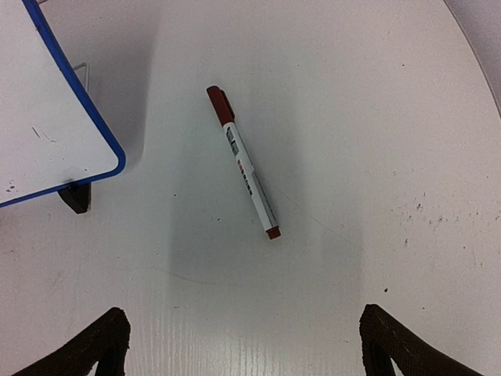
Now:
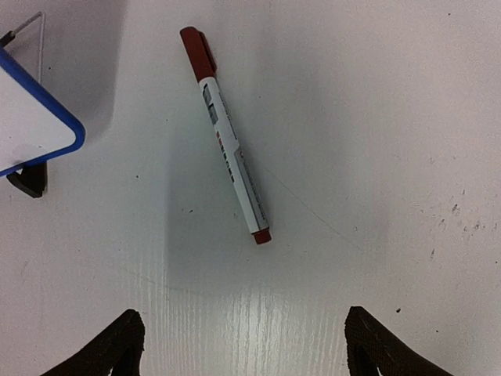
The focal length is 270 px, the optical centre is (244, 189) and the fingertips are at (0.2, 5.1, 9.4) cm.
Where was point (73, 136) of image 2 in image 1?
[117, 162]
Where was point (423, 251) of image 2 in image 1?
[398, 240]
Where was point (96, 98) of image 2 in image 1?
[131, 136]
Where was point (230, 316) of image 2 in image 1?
[251, 302]
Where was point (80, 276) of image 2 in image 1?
[117, 280]
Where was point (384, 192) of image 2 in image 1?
[361, 198]
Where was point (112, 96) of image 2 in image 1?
[142, 136]
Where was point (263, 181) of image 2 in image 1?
[273, 193]
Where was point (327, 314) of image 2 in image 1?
[328, 295]
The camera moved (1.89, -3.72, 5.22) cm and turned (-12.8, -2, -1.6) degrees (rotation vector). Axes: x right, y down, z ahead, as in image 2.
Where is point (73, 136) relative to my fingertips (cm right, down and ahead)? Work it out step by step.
Match in image 1: (117, 162)
Lens distortion: too large to triangulate
Depth ≈ 13.9 cm
Right of the camera ≈ -10.3 cm
Down from the camera ≈ -3.2 cm
Offset = (right, down, depth) - fingertips = (-10.3, -3.2, 13.9) - (0.2, 5.1, 9.4) = (-10.5, -8.3, 4.5) cm
Would closing now pinch that exact spot? no
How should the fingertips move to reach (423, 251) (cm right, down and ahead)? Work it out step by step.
Match in image 1: (398, 240)
Lens distortion: large, but it mostly cancels out here
Corrected for the turn = (398, 240) rotated by (12.8, 2, 1.6) degrees = (407, 184)
Disparity in y = 184 - 251 = -67 px
Pixels from centre = 184 - 189 = -5 px
Depth = (focal length × move down - pixels from centre × move ahead) / disparity = (270 × (-3.72) - (-5) × 5.22) / (-67) = (-1004.4 - (-26.1)) / (-67) = -978.3 / (-67) = 14.6 cm
Right of the camera ≈ 11.7 cm
Down from the camera ≈ 4.0 cm
Offset = (right, down, depth) - fingertips = (11.7, 4.0, 14.6) - (0.2, 5.1, 9.4) = (11.5, -1.1, 5.2) cm
Would closing now pinch that exact spot? no
